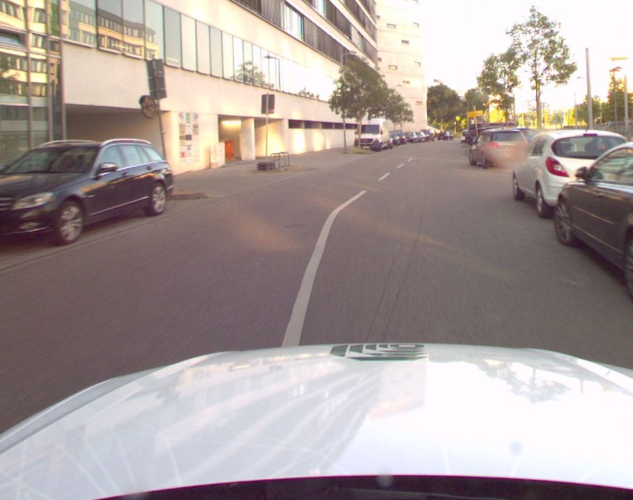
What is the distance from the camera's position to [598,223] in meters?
5.78

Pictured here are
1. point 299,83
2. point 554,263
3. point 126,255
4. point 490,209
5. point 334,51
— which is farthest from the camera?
point 334,51

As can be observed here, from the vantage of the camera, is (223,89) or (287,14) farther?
(287,14)

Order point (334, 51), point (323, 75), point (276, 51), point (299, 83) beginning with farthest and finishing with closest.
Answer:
1. point (334, 51)
2. point (323, 75)
3. point (299, 83)
4. point (276, 51)

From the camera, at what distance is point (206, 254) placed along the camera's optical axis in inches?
304

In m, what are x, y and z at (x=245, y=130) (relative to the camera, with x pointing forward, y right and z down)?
(31.12, -3.76, -6.43)

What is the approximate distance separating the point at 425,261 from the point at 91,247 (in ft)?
16.0

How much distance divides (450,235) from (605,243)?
2923 mm

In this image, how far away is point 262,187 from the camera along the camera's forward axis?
1642 centimetres

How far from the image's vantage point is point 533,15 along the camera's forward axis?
79.1 feet

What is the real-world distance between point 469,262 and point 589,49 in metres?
36.3

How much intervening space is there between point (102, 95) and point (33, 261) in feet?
36.5

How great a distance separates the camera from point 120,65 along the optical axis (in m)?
18.4

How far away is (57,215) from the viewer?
27.2 feet

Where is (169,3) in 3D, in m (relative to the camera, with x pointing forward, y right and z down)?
(20.82, -5.53, -9.09)

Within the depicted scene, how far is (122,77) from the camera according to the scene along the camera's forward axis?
18531 mm

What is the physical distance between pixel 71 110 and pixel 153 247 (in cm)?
1186

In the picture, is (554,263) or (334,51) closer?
(554,263)

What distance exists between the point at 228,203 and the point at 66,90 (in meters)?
6.64

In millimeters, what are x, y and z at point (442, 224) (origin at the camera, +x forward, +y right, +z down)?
(9385, 2086, -415)

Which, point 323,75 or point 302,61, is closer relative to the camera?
point 302,61

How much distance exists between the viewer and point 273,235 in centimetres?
902

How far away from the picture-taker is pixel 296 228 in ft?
31.4
